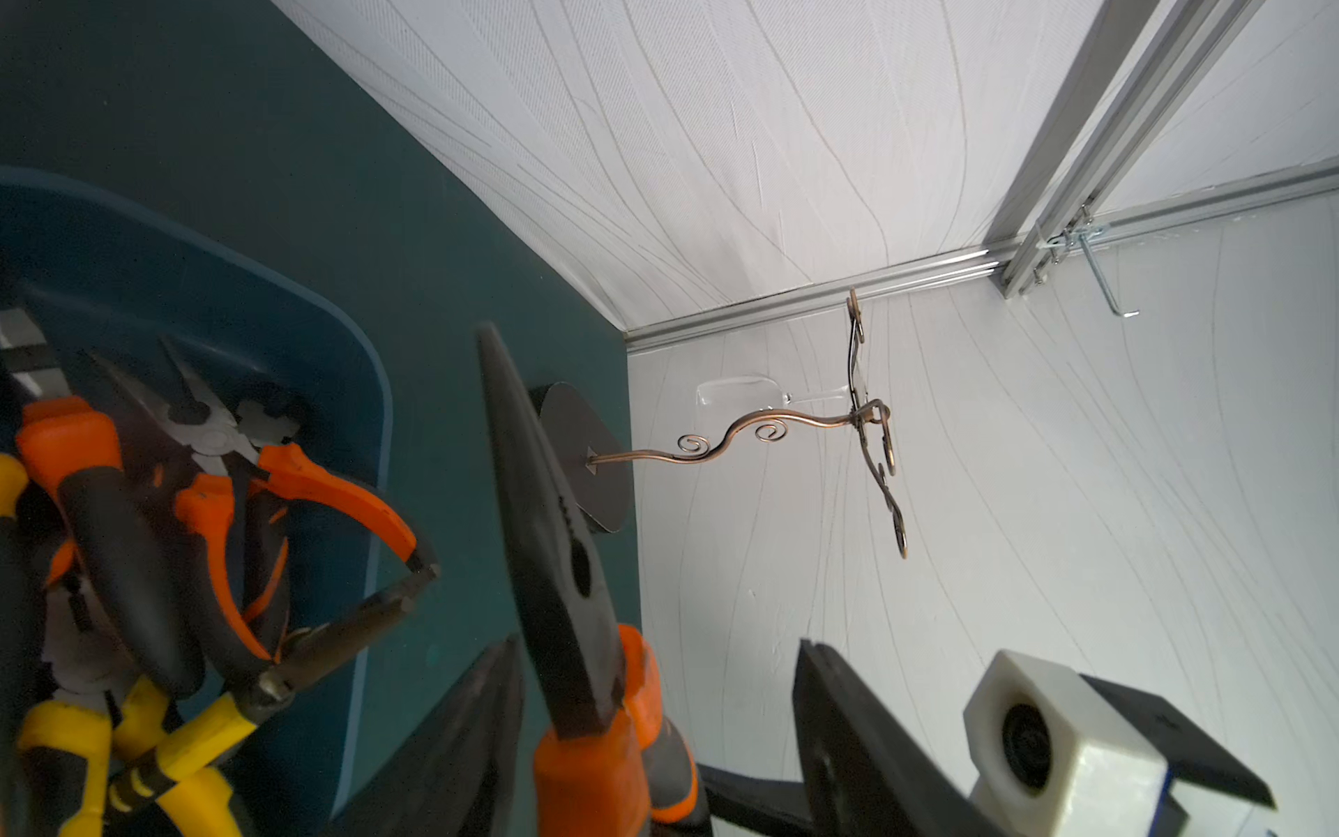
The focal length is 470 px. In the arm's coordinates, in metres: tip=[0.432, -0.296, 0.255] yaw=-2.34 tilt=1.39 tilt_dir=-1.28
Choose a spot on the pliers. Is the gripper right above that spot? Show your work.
Pliers: pixel (281, 472)
Going straight down, the gripper lands at: (92, 690)
Error right in the image: about 0.018 m
Error up in the image: about 0.078 m
Image right, in the arm's axes = (cos(yaw), sin(yaw)) = (cos(-2.34), sin(-2.34)) = (-0.696, -0.718)
Image up, in the arm's axes = (-sin(yaw), cos(yaw)) = (0.718, -0.696)
Move = error right * image right + error up * image up = 0.018 * (-0.696, -0.718) + 0.078 * (0.718, -0.696) = (0.043, -0.067) m
Goal = tip + move = (0.432, -0.296) + (0.043, -0.067) = (0.475, -0.363) m
Length of the move = sqrt(0.043^2 + (-0.067)^2) = 0.080 m
Lined up (within 0.02 m)? 0.080 >= 0.02, so no
